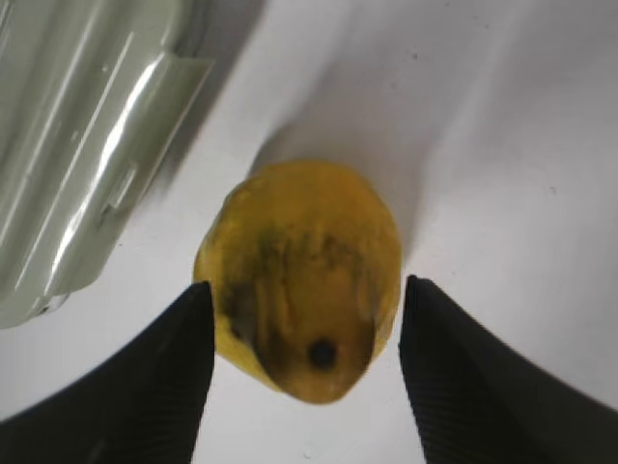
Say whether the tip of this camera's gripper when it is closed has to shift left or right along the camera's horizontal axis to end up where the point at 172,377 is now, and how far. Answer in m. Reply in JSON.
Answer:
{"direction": "left", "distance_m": 0.024}

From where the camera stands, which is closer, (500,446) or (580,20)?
(500,446)

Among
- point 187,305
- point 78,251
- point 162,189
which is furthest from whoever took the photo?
point 162,189

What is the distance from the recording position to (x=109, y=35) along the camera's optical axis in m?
0.11

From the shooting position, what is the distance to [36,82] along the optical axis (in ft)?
0.40

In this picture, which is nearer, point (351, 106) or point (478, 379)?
point (478, 379)

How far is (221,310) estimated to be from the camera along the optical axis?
0.12 m

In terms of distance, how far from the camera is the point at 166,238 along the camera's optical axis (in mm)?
197

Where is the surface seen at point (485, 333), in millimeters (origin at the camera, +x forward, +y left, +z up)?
(92, -33, -23)

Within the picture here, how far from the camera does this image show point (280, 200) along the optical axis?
0.429 ft

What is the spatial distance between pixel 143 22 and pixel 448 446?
113 mm

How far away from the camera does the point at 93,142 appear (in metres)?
0.13

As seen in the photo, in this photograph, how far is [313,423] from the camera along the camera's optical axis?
215 mm

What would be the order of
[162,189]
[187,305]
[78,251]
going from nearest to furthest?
[187,305]
[78,251]
[162,189]

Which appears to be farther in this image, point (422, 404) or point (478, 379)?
point (422, 404)

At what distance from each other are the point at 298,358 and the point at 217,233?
0.159ft

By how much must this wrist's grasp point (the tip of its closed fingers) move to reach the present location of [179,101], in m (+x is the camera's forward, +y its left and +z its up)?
(0.008, 0.035, 0.056)

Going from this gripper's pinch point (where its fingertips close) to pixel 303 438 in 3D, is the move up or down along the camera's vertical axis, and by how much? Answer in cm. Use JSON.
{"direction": "down", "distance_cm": 7.7}

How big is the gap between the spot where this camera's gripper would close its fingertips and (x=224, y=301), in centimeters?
2.1

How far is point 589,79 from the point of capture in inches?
5.93

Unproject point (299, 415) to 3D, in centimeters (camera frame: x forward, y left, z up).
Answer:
(21.4, 0.5, -9.0)

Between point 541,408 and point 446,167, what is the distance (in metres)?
0.11

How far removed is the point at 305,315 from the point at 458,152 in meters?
0.09

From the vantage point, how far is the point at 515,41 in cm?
15.1

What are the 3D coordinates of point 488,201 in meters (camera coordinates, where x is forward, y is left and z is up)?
(0.168, -0.063, 0.005)

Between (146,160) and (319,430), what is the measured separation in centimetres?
14.8
